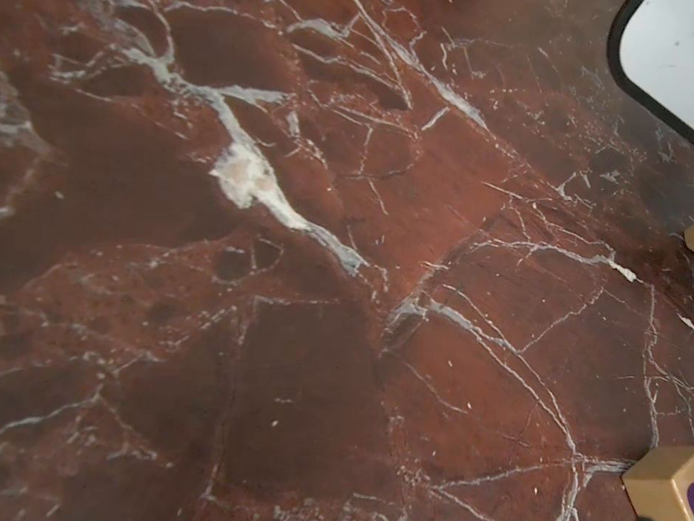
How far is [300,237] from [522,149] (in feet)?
0.428

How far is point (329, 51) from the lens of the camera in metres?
0.232

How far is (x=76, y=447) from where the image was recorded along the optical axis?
163mm

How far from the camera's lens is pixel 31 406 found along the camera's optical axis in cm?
16.3

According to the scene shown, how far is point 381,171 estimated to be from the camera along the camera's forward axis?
221 mm

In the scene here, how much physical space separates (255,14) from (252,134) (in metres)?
0.055

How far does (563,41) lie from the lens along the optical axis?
0.944ft

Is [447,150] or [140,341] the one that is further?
[447,150]

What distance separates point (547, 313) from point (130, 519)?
0.177m

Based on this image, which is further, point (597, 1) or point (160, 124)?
point (597, 1)

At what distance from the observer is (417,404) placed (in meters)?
0.193

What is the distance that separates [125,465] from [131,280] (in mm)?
54

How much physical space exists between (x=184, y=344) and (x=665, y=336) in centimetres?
23.7

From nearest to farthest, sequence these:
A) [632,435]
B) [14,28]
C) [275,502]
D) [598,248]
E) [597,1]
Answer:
[275,502] < [14,28] < [632,435] < [598,248] < [597,1]

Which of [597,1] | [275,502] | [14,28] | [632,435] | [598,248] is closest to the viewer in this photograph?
[275,502]

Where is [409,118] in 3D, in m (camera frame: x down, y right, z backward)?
(-0.063, 0.031, -0.234)

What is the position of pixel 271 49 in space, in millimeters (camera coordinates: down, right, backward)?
(-84, -29, -222)

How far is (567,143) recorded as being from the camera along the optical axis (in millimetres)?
262

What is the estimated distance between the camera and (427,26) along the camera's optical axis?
255 mm

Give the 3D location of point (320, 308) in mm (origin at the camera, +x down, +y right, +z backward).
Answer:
(17, -8, -194)

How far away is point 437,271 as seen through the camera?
213 mm

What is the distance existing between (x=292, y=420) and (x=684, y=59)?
8.85 inches

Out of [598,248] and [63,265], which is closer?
[63,265]
